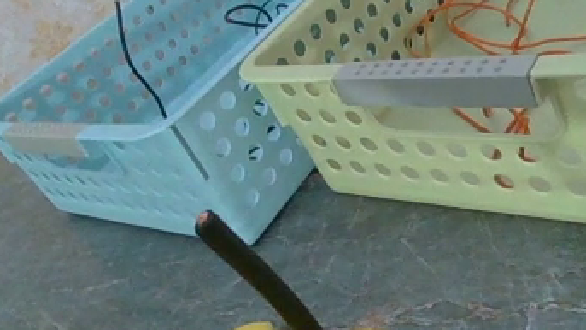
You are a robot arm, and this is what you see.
Should a centred tool travel towards or away from the left side of the frame to grab the grey handle strip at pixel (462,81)?

away from

Which half, top or bottom, does the grey handle strip occupy after the frame is given a three-quarter turn anticlockwise?

bottom

